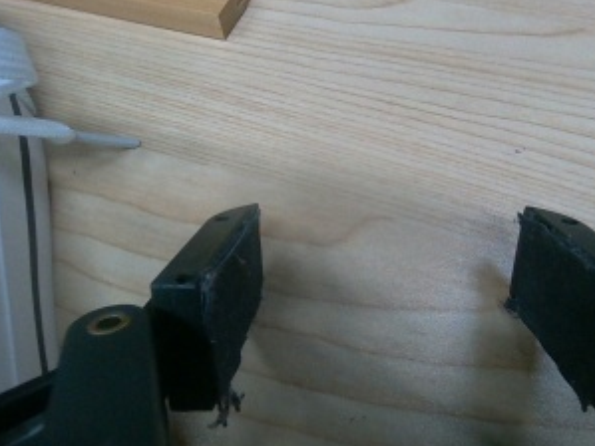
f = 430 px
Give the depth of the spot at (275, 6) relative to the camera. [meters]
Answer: roughly 0.163 meters
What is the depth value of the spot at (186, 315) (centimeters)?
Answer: roughly 6.8 centimeters
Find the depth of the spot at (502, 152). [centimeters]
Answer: roughly 12.1 centimeters
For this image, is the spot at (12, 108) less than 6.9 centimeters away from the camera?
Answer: no
